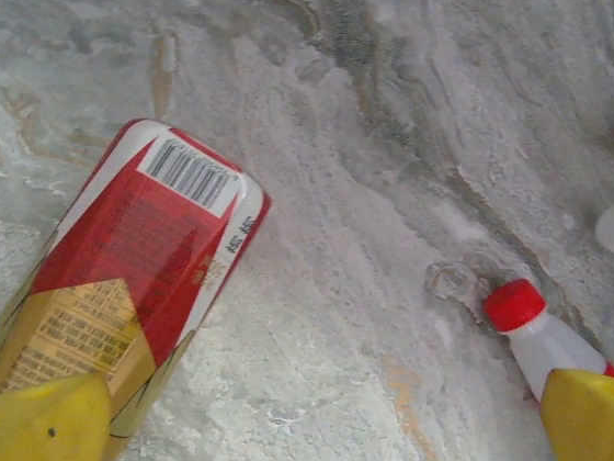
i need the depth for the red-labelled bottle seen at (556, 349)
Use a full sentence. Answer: The depth of the red-labelled bottle seen at (556, 349) is 22.5 cm.
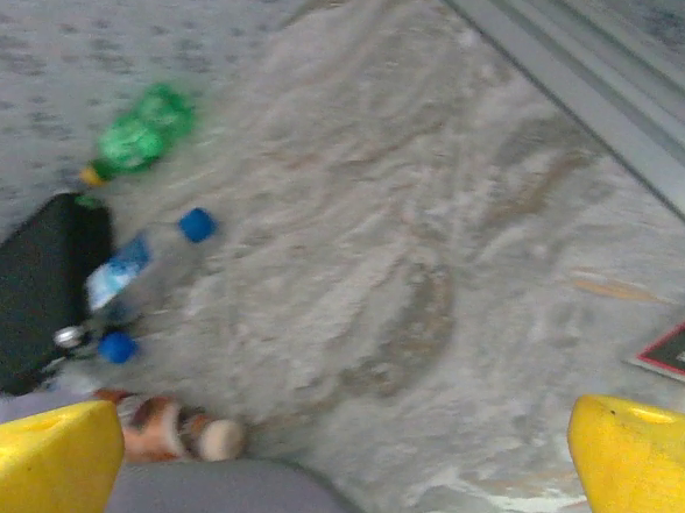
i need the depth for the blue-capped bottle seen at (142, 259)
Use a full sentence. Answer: The depth of the blue-capped bottle seen at (142, 259) is 43.2 cm.
